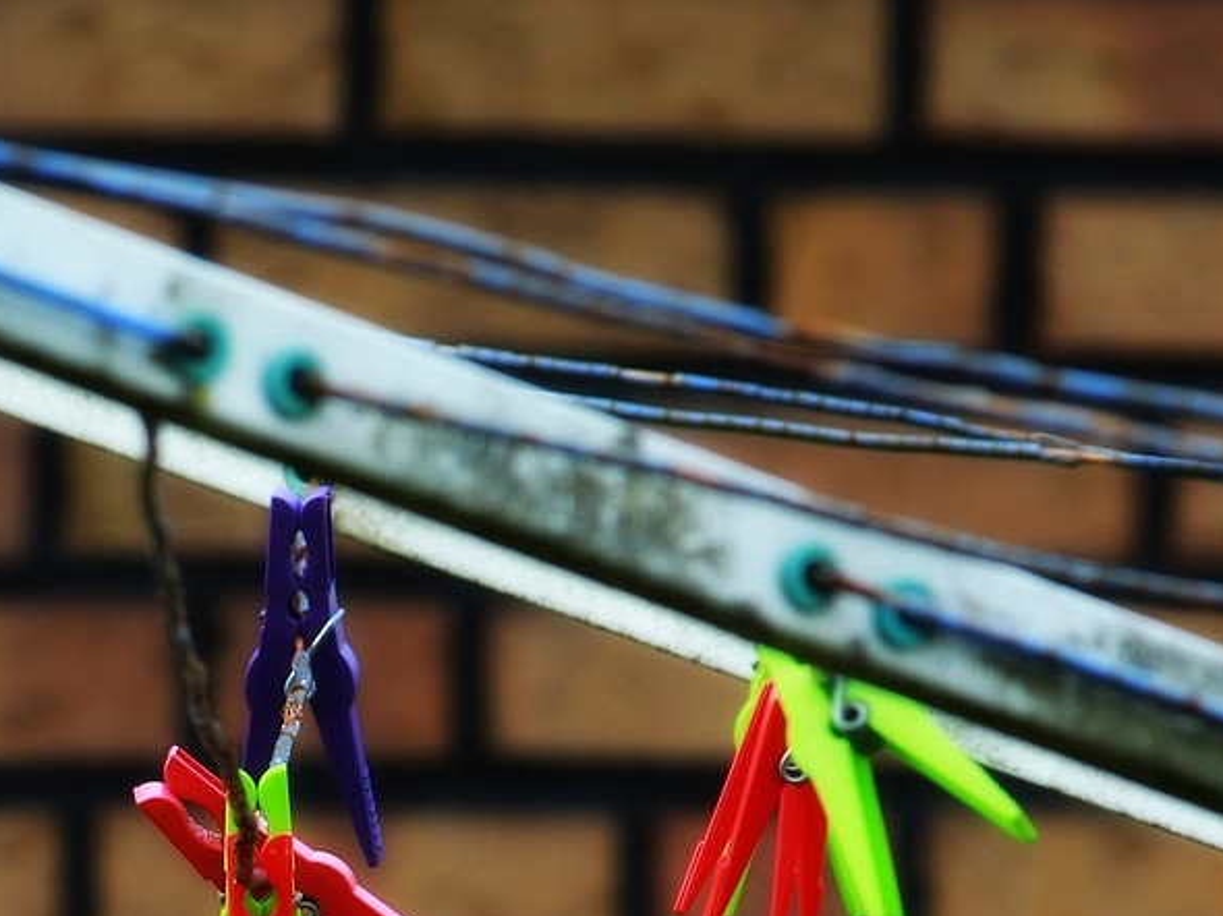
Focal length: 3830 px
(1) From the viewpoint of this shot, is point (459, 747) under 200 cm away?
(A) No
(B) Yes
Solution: B
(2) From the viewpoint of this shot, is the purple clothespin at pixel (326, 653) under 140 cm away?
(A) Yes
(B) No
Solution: A
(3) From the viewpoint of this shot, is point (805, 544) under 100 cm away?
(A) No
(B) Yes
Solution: B
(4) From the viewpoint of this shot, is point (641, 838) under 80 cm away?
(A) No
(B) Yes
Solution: A
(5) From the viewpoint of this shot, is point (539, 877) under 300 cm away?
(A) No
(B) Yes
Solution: B
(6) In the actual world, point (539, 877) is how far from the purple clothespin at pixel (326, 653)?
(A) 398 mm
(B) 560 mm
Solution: A
